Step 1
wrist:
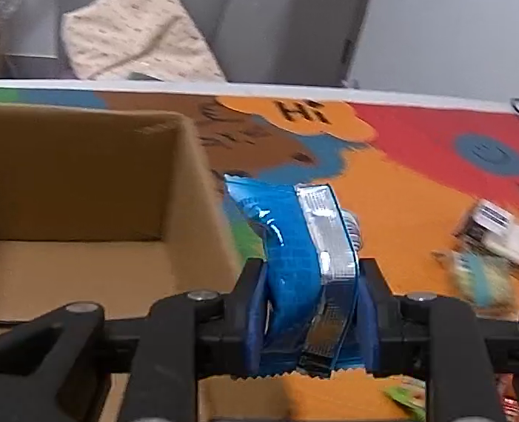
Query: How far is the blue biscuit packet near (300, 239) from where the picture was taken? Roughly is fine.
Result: The camera is 14 cm from the blue biscuit packet near (300, 239).
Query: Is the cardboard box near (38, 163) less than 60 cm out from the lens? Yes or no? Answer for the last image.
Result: Yes
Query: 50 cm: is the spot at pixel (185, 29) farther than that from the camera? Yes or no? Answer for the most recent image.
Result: Yes
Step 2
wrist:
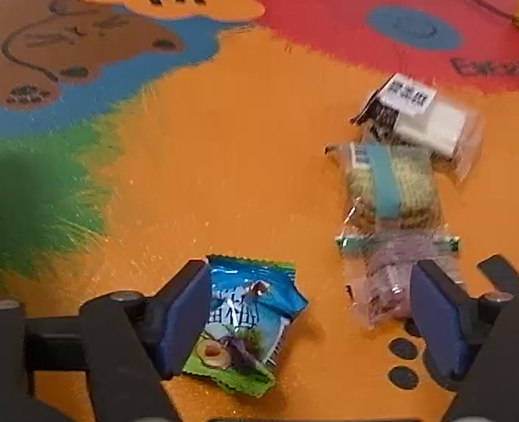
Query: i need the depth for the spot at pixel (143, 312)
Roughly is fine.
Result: The depth is 10 cm.
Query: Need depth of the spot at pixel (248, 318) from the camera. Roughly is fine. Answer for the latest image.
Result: It's about 20 cm away.
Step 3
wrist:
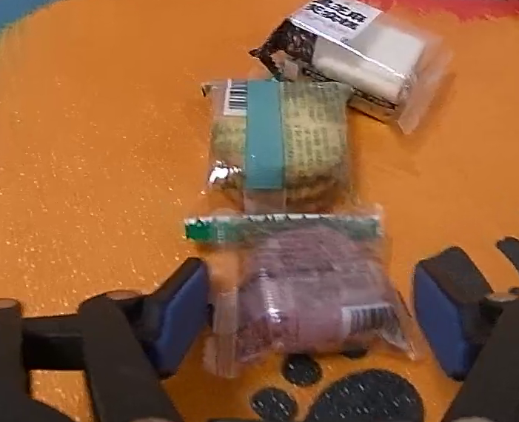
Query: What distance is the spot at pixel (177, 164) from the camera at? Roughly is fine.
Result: Roughly 21 cm from the viewpoint.
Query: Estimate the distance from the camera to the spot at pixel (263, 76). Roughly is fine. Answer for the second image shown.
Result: It's roughly 38 cm from the lens.
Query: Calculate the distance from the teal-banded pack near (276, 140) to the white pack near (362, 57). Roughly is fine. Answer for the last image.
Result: Looks like 6 cm.
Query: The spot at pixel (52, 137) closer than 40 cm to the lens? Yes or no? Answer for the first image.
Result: Yes
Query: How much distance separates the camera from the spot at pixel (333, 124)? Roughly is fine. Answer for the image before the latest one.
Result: The depth is 35 cm.
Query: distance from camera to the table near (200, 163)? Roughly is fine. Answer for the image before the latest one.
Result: Depth: 30 cm.
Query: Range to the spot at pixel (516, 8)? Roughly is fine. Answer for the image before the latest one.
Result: About 54 cm.
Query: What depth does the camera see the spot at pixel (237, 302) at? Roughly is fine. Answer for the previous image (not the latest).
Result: It's roughly 21 cm from the lens.
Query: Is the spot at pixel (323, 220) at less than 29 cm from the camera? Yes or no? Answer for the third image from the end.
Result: Yes
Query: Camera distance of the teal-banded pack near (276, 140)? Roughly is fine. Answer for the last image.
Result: 19 cm, roughly.
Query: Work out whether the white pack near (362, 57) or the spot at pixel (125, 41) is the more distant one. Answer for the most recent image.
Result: I'd go with the spot at pixel (125, 41).
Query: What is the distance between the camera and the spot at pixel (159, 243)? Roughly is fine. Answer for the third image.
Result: It's 18 cm away.
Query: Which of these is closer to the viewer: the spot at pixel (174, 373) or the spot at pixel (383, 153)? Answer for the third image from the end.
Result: The spot at pixel (174, 373) is closest.
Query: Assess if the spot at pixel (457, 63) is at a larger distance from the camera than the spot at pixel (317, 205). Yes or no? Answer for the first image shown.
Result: Yes
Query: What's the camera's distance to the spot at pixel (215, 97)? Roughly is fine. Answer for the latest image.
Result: Depth: 21 cm.
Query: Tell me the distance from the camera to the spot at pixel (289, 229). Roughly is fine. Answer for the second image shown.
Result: Close to 28 cm.
